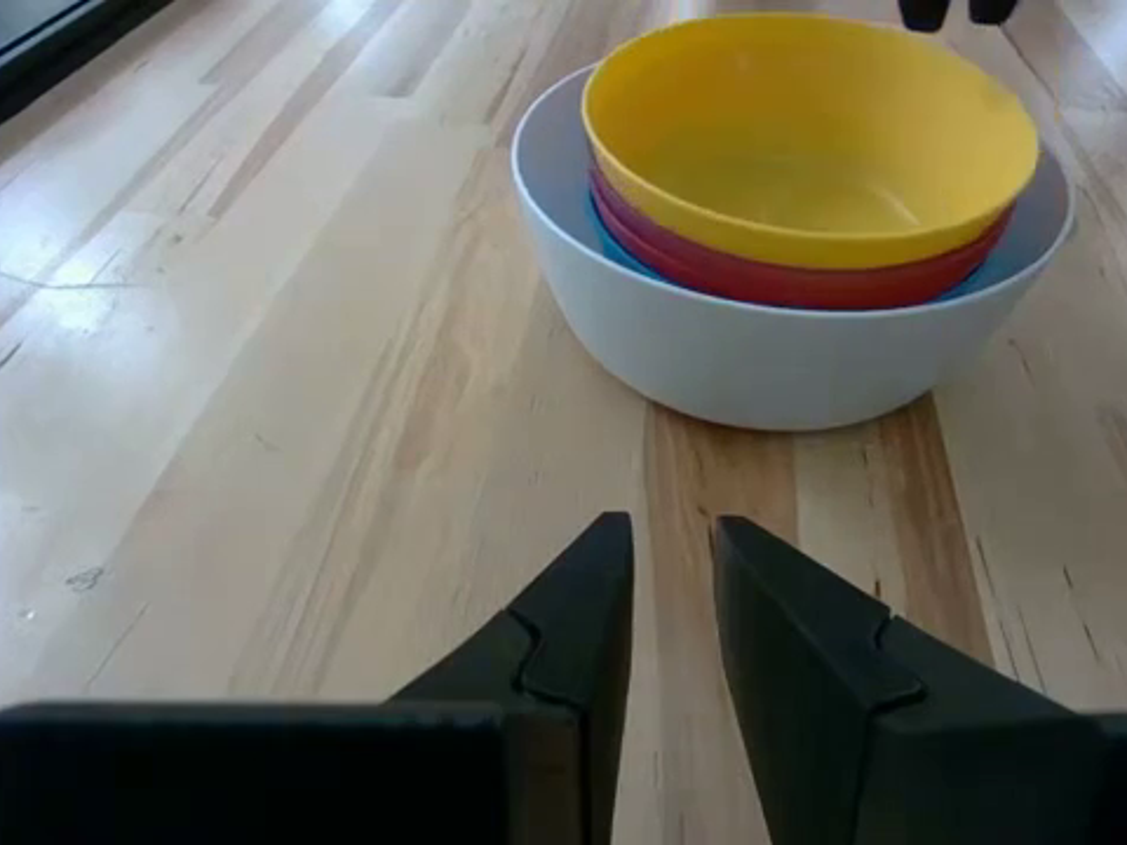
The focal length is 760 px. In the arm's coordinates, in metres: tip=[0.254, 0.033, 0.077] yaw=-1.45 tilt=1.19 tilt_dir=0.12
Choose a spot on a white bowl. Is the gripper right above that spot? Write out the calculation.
White bowl: at (792, 353)
Going straight down, the gripper lands at: (658, 785)
Gap right in the image ≈ 0.033 m
Gap up in the image ≈ 0.080 m
Image right, in the arm's axes = (cos(yaw), sin(yaw)) = (cos(-1.45), sin(-1.45)) = (0.121, -0.993)
Image up, in the arm's axes = (-sin(yaw), cos(yaw)) = (0.993, 0.121)
Move = gap right × image right + gap up × image up = 0.033 × (0.121, -0.993) + 0.080 × (0.993, 0.121) = (0.083, -0.023) m
Goal = tip + move = (0.254, 0.033) + (0.083, -0.023) = (0.337, 0.010) m
Length of the move = √(0.083² + (-0.023)²) = 0.086 m
Lined up (within 0.02 m)? 0.086 ≥ 0.02, so no
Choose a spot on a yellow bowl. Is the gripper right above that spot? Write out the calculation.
Yellow bowl: at (818, 142)
Going straight down, the gripper lands at: (658, 785)
Gap right in the image ≈ 0.059 m
Gap up in the image ≈ 0.187 m
Image right, in the arm's axes = (cos(yaw), sin(yaw)) = (cos(-1.45), sin(-1.45)) = (0.121, -0.993)
Image up, in the arm's axes = (-sin(yaw), cos(yaw)) = (0.993, 0.121)
Move = gap right × image right + gap up × image up = 0.059 × (0.121, -0.993) + 0.187 × (0.993, 0.121) = (0.193, -0.036) m
Goal = tip + move = (0.254, 0.033) + (0.193, -0.036) = (0.447, -0.003) m
Length of the move = √(0.193² + (-0.036)²) = 0.196 m
Lined up (within 0.02 m)? 0.196 ≥ 0.02, so no
